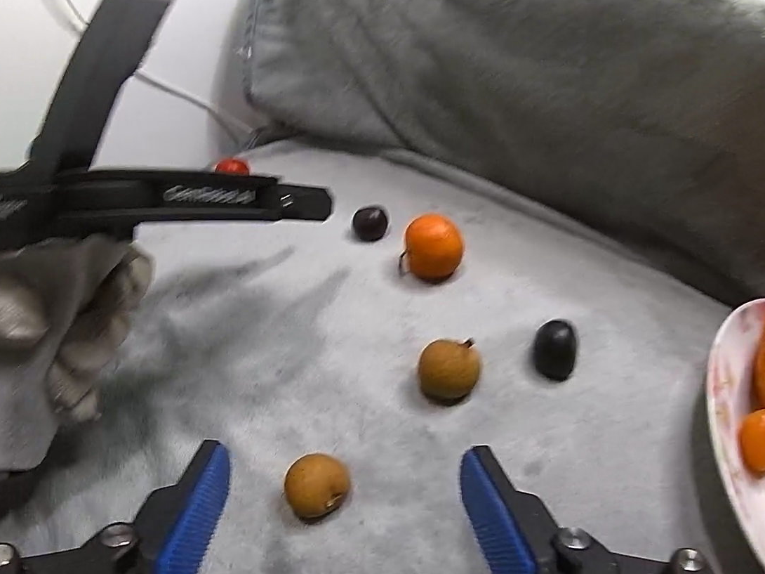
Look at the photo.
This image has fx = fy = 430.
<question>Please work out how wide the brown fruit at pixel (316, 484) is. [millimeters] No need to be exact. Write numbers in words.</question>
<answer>Twenty-six millimetres.</answer>
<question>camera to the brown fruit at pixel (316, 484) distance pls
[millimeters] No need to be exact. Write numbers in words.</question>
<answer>One hundred fifty-five millimetres.</answer>
